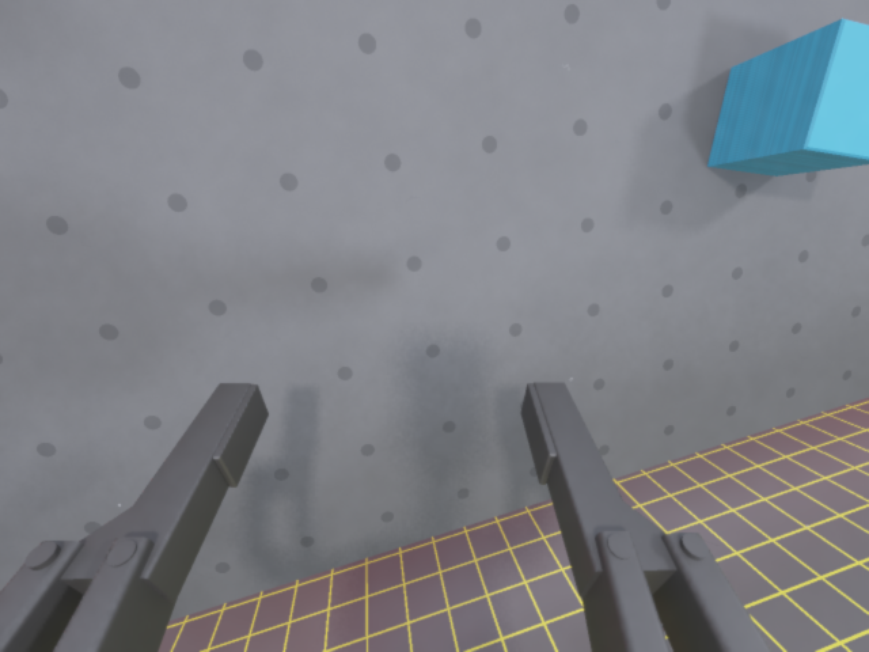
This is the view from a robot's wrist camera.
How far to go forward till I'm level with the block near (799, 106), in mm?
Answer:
About 97 millimeters.
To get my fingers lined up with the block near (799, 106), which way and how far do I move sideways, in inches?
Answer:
Right by 6.7 inches.
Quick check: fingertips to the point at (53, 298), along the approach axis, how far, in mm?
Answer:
About 56 millimeters.
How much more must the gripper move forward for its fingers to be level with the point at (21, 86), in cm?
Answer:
About 8.7 centimeters.
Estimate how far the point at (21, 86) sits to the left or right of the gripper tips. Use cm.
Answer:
Left by 14.1 centimeters.
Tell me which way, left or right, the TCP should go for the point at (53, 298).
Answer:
Left.
